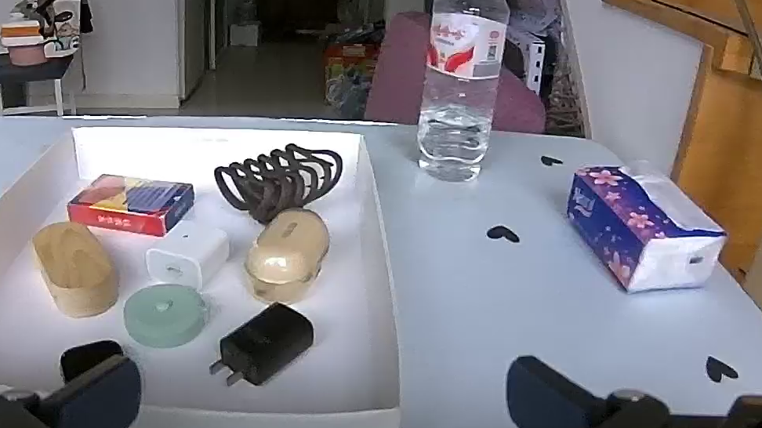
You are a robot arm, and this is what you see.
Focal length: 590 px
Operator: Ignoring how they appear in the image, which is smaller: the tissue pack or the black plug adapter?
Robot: the black plug adapter
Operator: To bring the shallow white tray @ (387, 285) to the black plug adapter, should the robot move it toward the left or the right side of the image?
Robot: left
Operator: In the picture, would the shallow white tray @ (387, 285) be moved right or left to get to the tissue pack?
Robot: right
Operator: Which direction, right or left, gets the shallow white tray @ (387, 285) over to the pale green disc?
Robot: left
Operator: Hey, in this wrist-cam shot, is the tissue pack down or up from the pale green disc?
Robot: up
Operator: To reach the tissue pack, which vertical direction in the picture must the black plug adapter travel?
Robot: up
